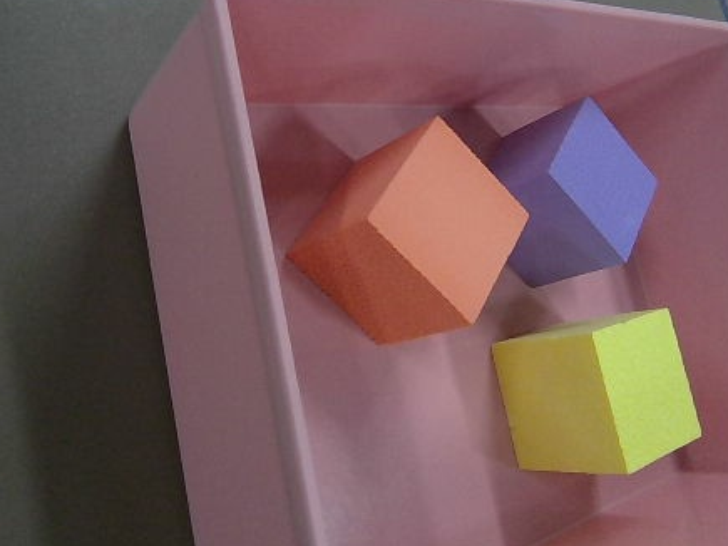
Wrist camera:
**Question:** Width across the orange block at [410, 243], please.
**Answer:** 8.4cm

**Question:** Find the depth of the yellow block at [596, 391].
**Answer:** 33.9cm

